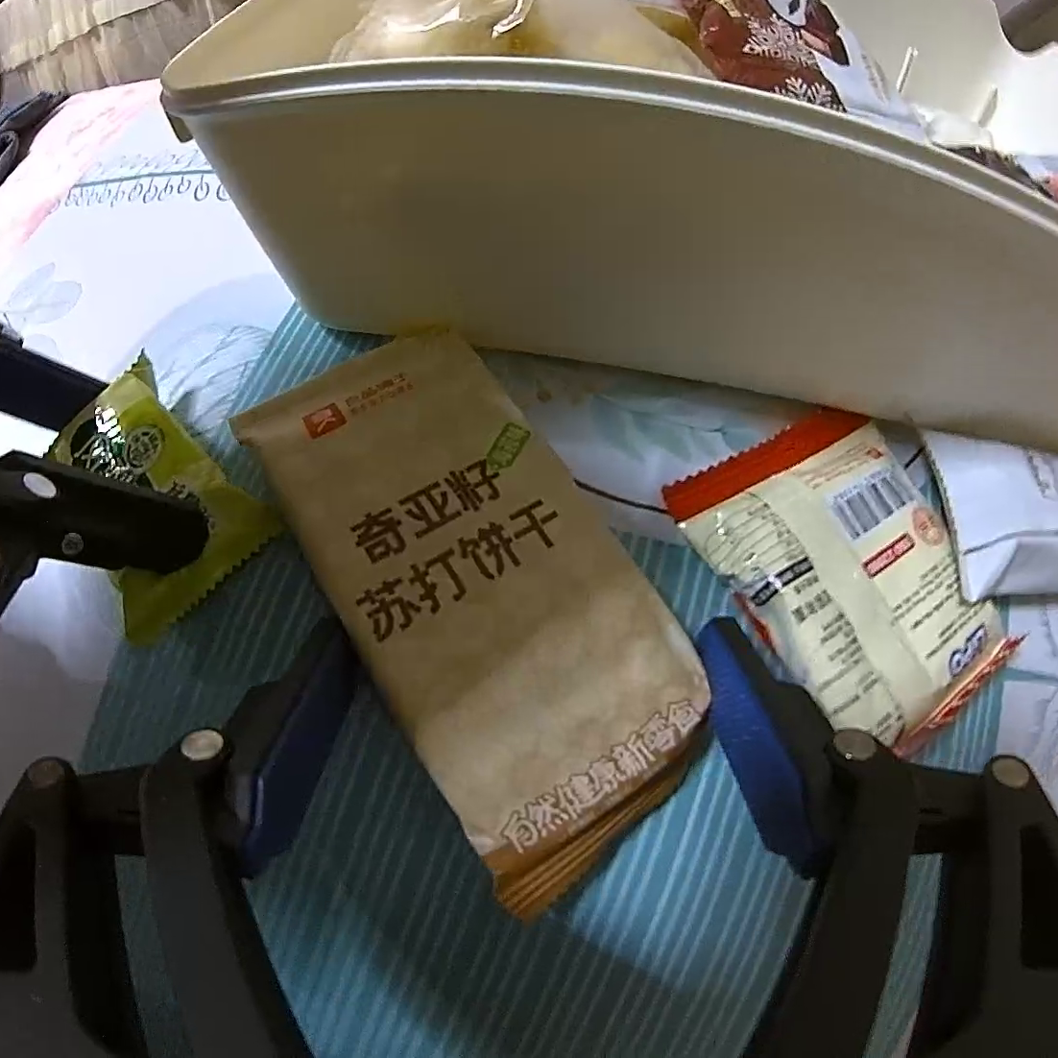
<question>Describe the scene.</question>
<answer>A brown packet with Chinese writing lies between the blue-padded jaws of a black gripper, on a surface with blue stripes. A green packet is on the left, and a cream packet with red ends is on the right next to a plain white item. Behind them is an off-white plastic bin holding more packaged items.</answer>
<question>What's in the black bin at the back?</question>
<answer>The bin at the back is off-white, not black, and it holds some packaged items, including a dark red and white packet with snowflakes.</answer>
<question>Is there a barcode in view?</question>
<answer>Yes, there is a barcode on the cream packet with red ends on the right.</answer>
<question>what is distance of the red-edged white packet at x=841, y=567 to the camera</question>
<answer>119 millimetres</answer>
